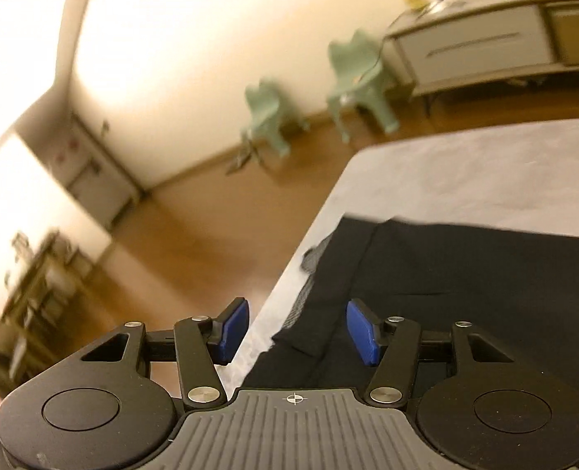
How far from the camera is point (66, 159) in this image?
132.23 inches

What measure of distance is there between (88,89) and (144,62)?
4.463 ft

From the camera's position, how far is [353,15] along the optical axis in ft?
4.210

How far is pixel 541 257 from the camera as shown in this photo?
0.532ft

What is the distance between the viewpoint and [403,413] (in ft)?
0.166

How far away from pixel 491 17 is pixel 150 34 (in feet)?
7.874

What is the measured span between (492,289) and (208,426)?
0.660 ft

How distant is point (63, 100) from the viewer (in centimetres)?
307.1

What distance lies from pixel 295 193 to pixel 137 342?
1406 millimetres

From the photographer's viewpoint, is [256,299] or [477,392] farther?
[256,299]

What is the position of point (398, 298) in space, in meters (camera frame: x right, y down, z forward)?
(0.083, 0.049, 0.221)

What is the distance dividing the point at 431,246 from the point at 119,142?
14.064 ft

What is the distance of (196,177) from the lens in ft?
9.310

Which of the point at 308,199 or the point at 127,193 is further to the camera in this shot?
the point at 127,193

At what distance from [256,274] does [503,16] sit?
137.4cm

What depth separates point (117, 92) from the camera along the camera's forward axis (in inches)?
106.79

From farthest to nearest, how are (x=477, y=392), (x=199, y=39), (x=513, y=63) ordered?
(x=199, y=39), (x=513, y=63), (x=477, y=392)

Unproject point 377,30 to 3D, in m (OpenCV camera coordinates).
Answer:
(0.450, -1.067, 1.292)

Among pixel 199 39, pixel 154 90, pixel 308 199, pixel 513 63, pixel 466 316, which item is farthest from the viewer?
pixel 154 90

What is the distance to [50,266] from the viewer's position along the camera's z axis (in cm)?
247.8

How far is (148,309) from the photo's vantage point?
61.18 inches

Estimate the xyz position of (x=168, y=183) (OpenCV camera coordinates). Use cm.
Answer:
(-147.4, -62.8, 349.7)

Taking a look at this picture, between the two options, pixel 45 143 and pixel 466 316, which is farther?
pixel 45 143
